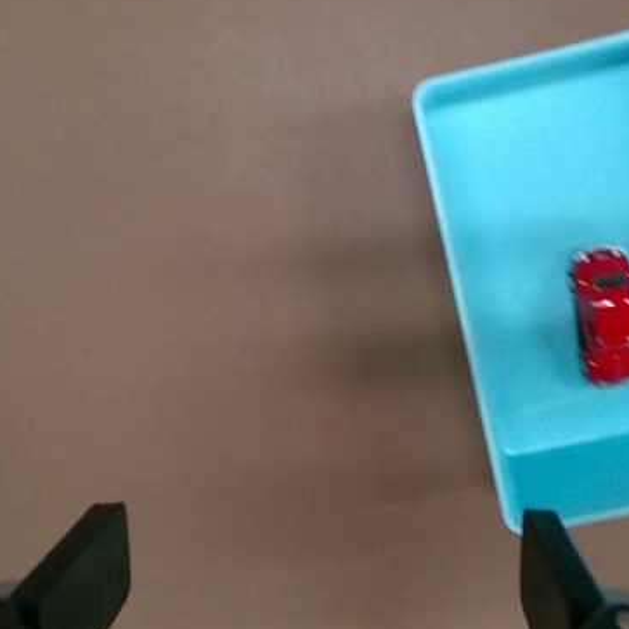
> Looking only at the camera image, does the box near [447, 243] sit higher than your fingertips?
Yes.
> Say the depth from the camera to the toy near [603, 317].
50.5 cm.
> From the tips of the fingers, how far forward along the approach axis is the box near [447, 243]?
30.3 cm.
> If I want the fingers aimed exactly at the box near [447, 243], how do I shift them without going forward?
Right by 6.3 cm / up by 5.1 cm.
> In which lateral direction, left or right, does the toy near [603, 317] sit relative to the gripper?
Right.
